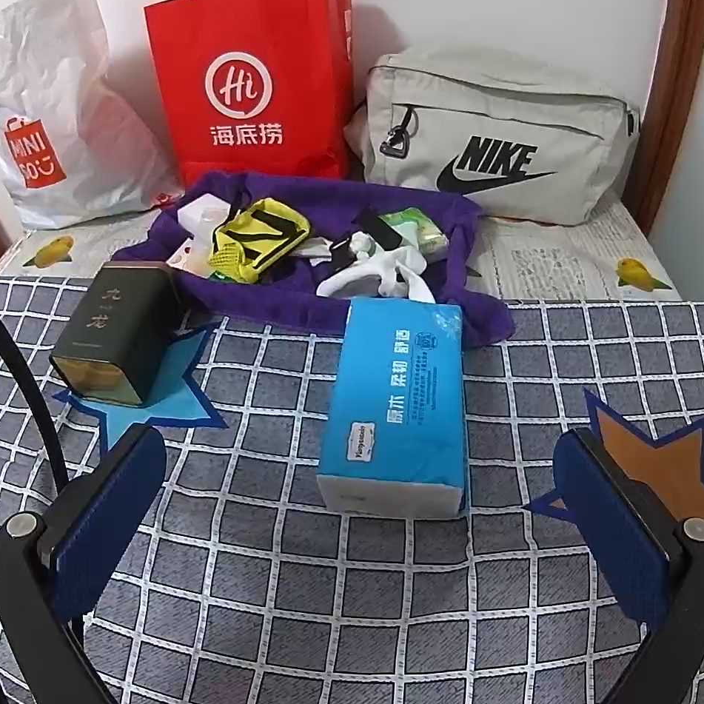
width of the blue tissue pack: 8.6 centimetres
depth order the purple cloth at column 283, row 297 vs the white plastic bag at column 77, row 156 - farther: The white plastic bag
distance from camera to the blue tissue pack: 26.5 centimetres
